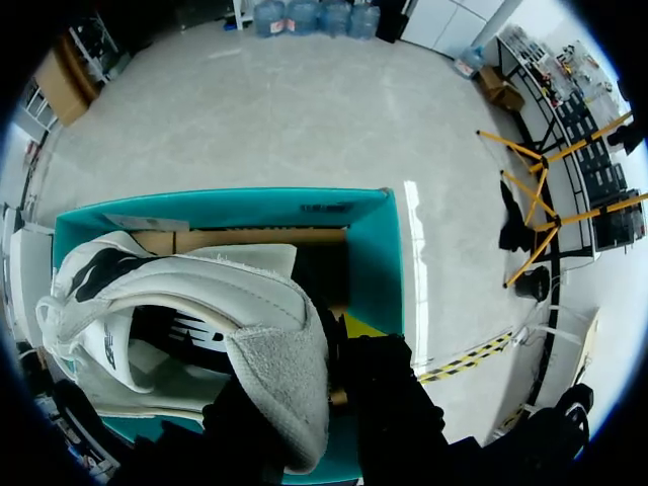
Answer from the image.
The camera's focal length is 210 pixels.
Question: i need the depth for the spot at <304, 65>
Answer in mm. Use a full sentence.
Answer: The spot at <304, 65> has a depth from the camera of 1232 millimetres.

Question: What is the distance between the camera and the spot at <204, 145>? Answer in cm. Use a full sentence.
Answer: From where the picture was taken, the spot at <204, 145> is about 106 centimetres away.

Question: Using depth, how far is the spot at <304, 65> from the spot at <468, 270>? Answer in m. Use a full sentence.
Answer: As the crow flies, the spot at <304, 65> to the spot at <468, 270> is 1.87 metres.

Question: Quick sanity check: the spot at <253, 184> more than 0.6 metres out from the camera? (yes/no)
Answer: Yes

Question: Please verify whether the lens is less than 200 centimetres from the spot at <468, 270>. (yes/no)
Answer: Yes

